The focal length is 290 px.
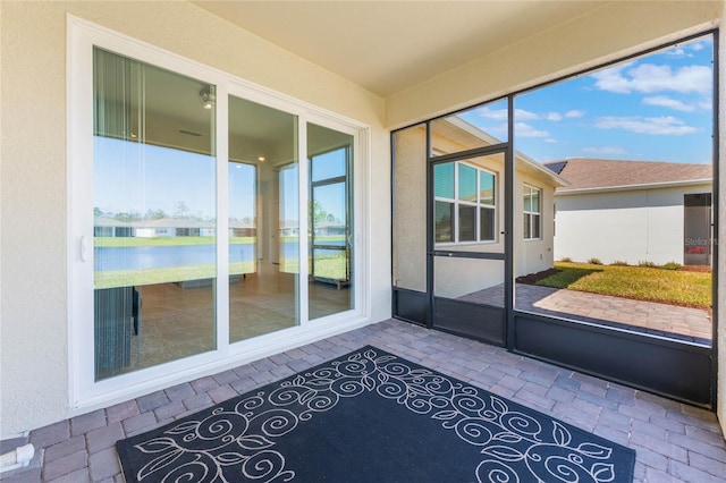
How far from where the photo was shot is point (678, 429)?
6.46 ft

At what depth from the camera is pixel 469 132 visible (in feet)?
12.4

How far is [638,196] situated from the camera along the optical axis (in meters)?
4.66

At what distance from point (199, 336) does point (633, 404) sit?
12.9 ft

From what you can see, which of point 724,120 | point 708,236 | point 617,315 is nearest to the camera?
point 724,120

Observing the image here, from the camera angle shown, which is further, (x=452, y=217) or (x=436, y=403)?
(x=452, y=217)

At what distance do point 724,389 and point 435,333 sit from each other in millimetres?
2444

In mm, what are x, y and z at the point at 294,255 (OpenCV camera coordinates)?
(-876, 181, 3699)

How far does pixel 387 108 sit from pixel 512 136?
195 centimetres

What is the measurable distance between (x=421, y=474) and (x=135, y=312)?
8.38ft

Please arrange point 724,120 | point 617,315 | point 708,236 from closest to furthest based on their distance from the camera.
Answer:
point 724,120, point 708,236, point 617,315

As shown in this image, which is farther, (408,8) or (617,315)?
(617,315)

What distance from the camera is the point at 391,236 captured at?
15.1ft

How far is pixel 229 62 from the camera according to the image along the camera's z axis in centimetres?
285

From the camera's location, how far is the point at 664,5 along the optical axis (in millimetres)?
2303

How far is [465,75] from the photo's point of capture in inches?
138

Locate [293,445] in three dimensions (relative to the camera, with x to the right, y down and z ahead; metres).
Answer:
(-0.44, 1.27, 1.81)

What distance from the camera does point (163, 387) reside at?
2490 millimetres

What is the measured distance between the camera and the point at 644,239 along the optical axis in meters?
4.24

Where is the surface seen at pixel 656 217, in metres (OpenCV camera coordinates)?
(4.17, -0.35, 4.12)

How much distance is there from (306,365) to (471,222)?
292cm

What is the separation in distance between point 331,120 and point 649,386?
4303 millimetres
